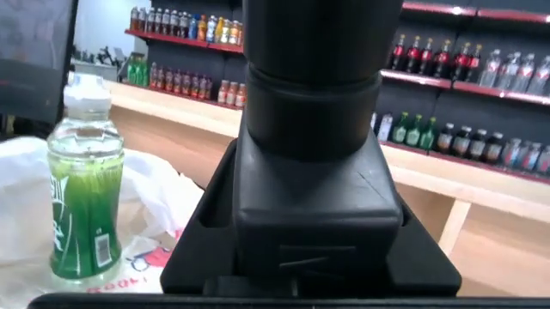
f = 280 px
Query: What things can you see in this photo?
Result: A large green-labelled bottle, a white plastic bag, part of a dark screen, shelves of drink bottles, and a black device in front.
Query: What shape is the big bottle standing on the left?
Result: roughly cylindrical
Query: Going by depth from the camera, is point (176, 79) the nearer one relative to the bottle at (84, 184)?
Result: No
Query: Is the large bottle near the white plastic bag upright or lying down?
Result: upright
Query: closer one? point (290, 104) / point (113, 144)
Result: point (290, 104)
